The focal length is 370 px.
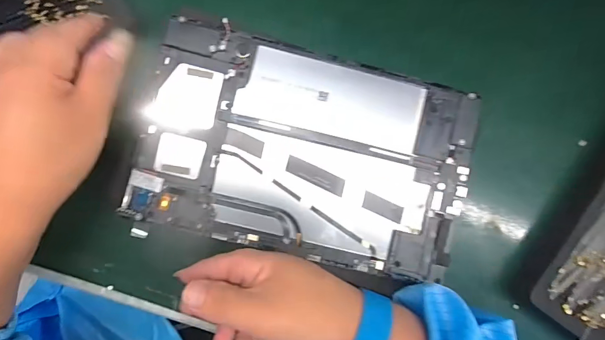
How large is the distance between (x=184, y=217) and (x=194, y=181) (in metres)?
0.03

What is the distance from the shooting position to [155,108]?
262 mm

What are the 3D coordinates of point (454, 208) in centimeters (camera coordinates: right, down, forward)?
(11.3, 2.9, 28.2)

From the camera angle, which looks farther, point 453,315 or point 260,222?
point 260,222

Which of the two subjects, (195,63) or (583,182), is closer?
(195,63)

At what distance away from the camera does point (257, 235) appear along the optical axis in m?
0.27

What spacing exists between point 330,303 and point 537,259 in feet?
0.59

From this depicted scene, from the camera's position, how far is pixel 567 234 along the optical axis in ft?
0.94

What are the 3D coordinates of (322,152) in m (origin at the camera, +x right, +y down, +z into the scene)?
(0.014, -0.013, 0.274)

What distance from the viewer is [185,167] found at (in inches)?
10.39

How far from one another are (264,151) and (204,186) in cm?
5.0

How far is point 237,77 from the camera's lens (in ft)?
0.88

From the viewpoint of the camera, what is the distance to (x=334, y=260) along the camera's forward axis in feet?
0.90

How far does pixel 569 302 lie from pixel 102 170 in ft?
1.21

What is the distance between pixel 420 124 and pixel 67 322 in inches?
14.11

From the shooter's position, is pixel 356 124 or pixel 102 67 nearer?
pixel 102 67

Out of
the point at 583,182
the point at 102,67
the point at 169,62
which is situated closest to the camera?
the point at 102,67

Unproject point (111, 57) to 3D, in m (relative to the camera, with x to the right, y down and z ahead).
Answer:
(-0.116, -0.068, 0.219)

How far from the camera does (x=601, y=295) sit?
29.6 centimetres

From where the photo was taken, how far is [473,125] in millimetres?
284

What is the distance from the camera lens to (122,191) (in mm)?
259

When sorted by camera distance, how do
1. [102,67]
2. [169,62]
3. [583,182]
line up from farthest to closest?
[583,182] → [169,62] → [102,67]

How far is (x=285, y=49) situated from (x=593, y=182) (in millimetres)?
256
